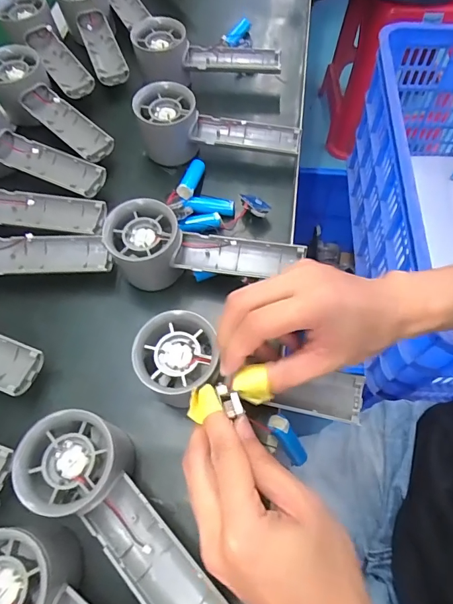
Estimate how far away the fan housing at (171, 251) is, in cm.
33.2
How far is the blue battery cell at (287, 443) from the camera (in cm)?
29.1
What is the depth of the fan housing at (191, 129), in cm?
39.4
